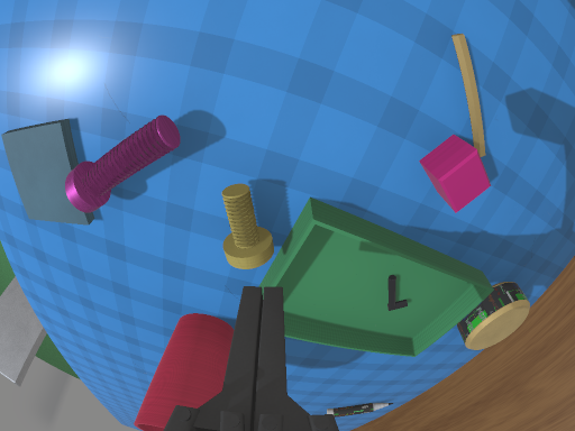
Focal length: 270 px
depth of the spot at (18, 127)
Use cm. Round it.
Answer: 13
I'm checking: the cup at (186, 369) further than 30 centimetres from the camera?
Answer: no
Find how much deeper the hex key at (391, 295) is than the tile at (44, 171) in this image. Use cm. Round it.
Answer: 6
what depth is the spot at (546, 182) at
Use cm. Round it.
Answer: 15
How far off is the tray at (356, 285) from whoever took this picture in cm? Round it.
Answer: 20
